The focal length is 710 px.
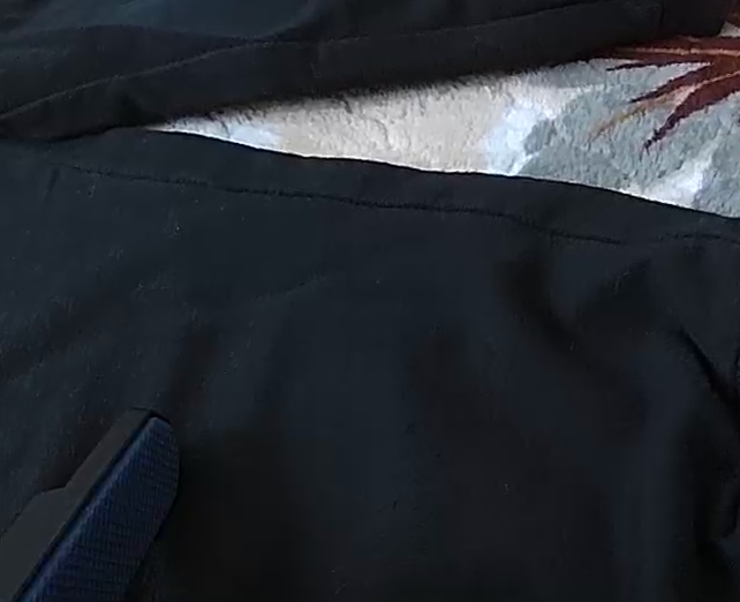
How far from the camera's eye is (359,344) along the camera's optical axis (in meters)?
0.129

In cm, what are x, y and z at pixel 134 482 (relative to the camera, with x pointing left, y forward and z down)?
(3.7, 10.3, 2.8)

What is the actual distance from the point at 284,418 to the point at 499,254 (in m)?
0.053

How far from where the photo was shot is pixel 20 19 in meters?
0.251

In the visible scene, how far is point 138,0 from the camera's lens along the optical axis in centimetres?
23.2

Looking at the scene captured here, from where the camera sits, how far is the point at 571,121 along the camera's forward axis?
0.567 ft

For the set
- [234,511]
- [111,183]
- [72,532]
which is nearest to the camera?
[72,532]

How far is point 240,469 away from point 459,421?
0.124ft

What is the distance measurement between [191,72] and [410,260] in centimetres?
9.2

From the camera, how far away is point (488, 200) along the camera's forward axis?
149 millimetres

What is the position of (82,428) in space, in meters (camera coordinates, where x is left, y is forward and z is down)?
(0.055, 0.126, 0.025)

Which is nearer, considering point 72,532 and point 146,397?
point 72,532

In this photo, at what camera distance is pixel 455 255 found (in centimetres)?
14.0

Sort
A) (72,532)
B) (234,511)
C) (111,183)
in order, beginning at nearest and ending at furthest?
1. (72,532)
2. (234,511)
3. (111,183)

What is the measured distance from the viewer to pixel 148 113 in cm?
19.0

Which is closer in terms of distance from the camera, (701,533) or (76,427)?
(701,533)

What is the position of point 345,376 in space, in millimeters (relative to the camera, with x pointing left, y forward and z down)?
(5, 125, 13)

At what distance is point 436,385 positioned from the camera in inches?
4.75

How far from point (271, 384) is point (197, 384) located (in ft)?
0.048

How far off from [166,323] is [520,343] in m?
0.070

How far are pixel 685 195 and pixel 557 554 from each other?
92mm

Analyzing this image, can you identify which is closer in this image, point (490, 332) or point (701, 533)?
point (701, 533)

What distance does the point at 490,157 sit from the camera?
168 mm
